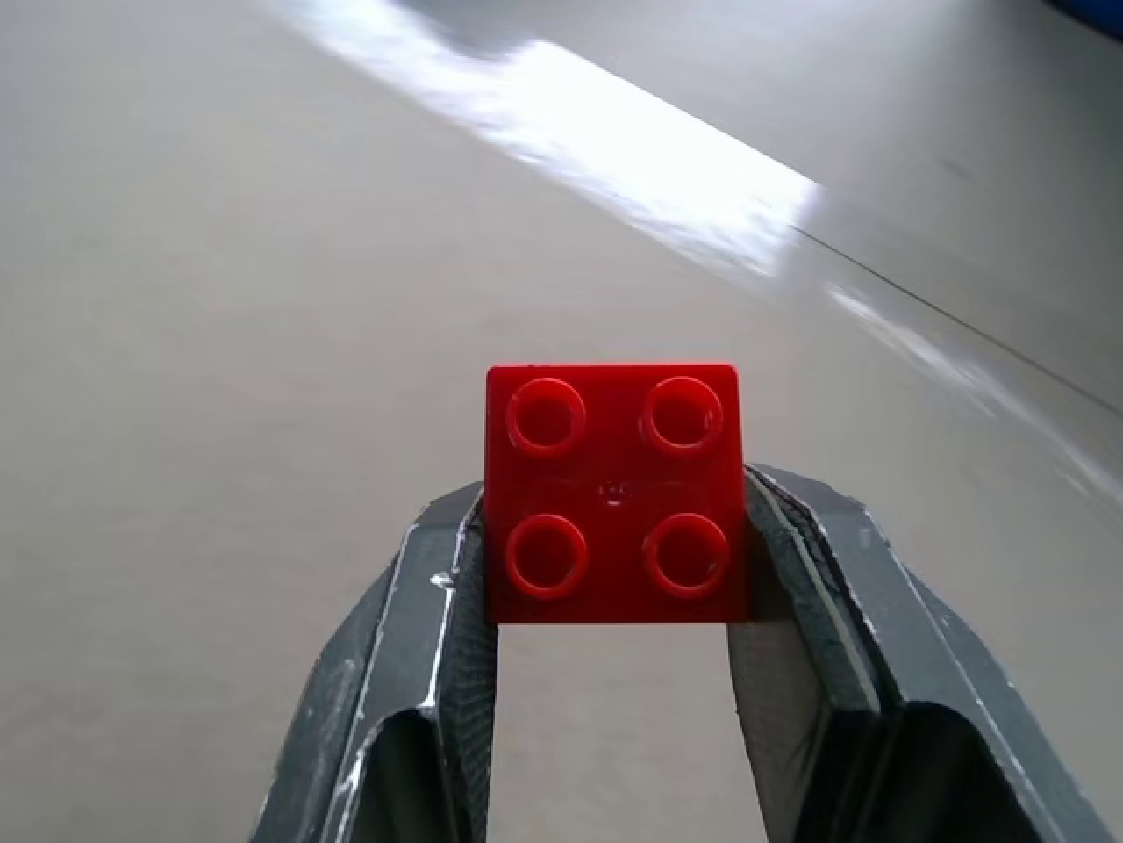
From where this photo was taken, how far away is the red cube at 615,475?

83 millimetres

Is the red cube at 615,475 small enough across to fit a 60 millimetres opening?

Yes

